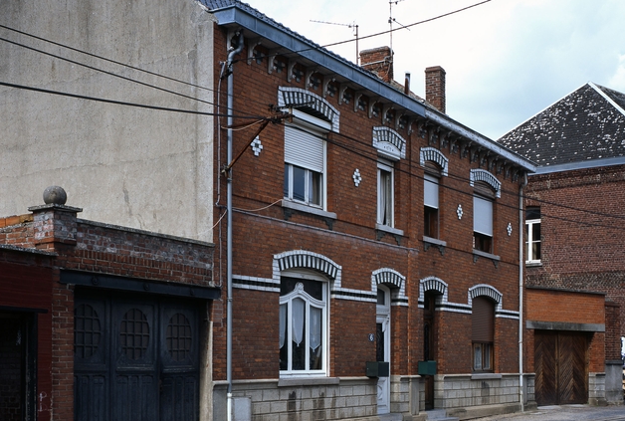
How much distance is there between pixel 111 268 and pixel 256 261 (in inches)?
137

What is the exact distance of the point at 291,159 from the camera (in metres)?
17.3

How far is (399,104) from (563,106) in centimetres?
2033

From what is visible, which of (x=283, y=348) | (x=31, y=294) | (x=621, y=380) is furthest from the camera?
(x=621, y=380)

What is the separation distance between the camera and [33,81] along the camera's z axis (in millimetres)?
17973

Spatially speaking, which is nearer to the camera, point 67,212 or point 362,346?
point 67,212

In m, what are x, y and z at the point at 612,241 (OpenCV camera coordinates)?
(11.02, 1.13, 33.58)

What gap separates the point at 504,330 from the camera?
2555 centimetres

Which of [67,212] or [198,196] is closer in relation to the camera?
[67,212]

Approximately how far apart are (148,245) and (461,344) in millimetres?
11759

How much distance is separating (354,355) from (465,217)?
672 cm

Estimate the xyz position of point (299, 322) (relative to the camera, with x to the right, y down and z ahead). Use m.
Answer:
(-0.26, 2.15, 17.41)

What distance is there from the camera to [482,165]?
82.1 feet

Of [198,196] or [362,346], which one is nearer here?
[198,196]

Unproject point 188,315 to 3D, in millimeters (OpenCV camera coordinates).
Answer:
(-2001, 1687, 14691)

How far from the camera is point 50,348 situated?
11.9 m

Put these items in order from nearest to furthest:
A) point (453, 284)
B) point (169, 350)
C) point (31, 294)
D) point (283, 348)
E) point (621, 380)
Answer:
point (31, 294) < point (169, 350) < point (283, 348) < point (453, 284) < point (621, 380)

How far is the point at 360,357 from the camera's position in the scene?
18894 millimetres

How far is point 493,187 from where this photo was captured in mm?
25631

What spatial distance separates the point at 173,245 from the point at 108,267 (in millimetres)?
1454

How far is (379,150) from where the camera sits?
65.5 ft

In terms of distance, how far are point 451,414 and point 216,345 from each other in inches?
371

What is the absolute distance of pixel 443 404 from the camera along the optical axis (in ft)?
72.4
